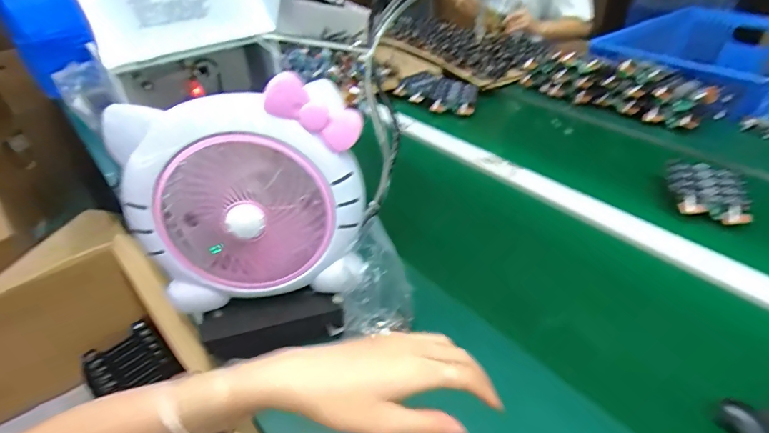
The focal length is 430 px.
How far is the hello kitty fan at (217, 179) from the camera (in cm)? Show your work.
Edge pixels: (119, 197), (366, 197)
Actual size ≈ 28.1 cm
Size in pixels = 366 - 119 = 247 px
Distance = focal length * actual size / size in pixels = 430 * 28.1 / 247 = 48.9 cm
